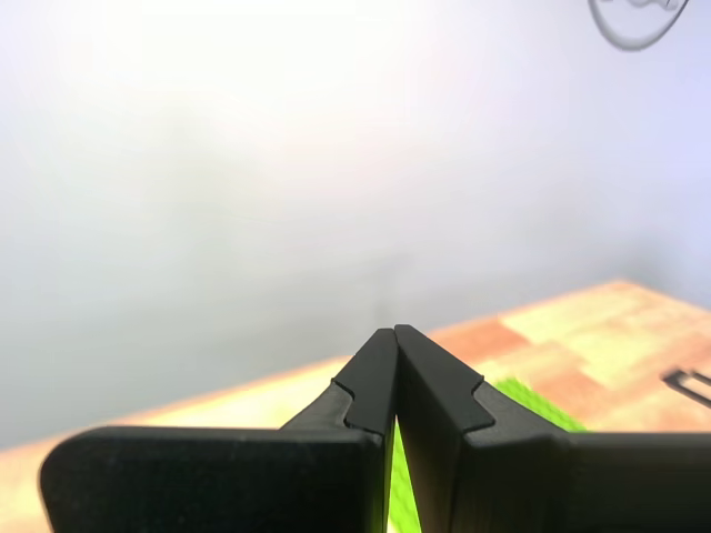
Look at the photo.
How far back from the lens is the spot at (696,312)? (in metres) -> About 0.758 m from the camera.
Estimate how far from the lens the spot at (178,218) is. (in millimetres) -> 922 mm from the camera.
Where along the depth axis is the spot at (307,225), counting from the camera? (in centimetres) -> Roughly 107.3 cm.
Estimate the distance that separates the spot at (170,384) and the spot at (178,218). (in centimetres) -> About 40.0 cm.
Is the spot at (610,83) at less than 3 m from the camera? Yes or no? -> Yes
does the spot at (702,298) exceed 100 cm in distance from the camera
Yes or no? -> Yes
